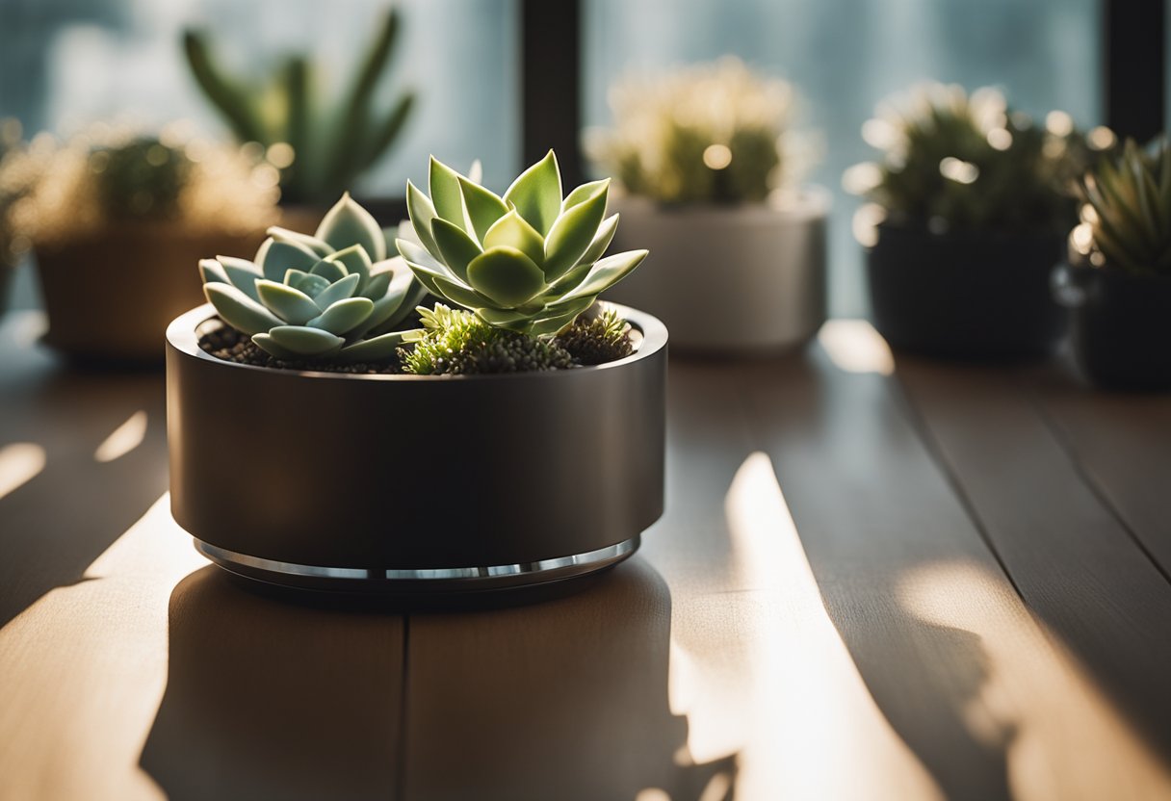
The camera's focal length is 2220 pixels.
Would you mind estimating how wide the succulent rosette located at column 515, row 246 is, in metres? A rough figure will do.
0.10 m.
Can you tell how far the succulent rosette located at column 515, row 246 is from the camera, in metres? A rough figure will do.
0.88 m.
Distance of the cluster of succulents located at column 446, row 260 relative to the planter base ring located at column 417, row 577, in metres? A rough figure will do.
0.13 m.
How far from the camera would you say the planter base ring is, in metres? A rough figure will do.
0.89 m.
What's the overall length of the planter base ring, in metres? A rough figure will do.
0.18 m.
